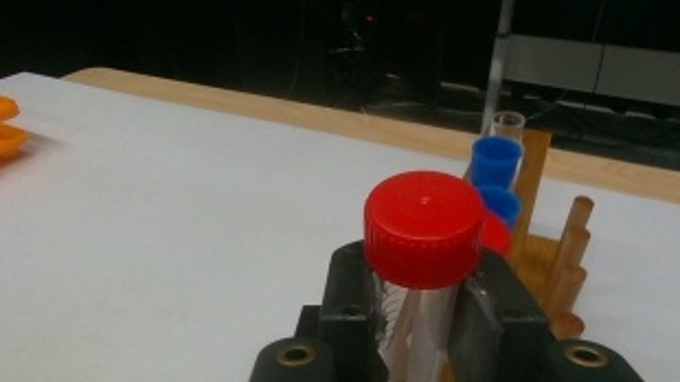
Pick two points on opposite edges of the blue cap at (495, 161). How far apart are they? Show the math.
Physical size ≈ 1.5 cm
Endpoints: (472, 160), (518, 163)
Size in pixels = sqrt((518 - 472)^2 + (163 - 160)^2) = 46 px
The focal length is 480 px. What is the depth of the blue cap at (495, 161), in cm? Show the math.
Distance = focal length * physical size / size in pixels = 480 * 1.5 / 46 = 15.7 cm
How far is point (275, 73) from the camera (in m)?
1.548
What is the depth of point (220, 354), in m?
0.253
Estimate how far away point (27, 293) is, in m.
0.289
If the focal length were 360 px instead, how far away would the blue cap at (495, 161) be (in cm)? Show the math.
Distance = focal length * physical size / size in pixels = 360 * 1.5 / 46 = 11.7 cm
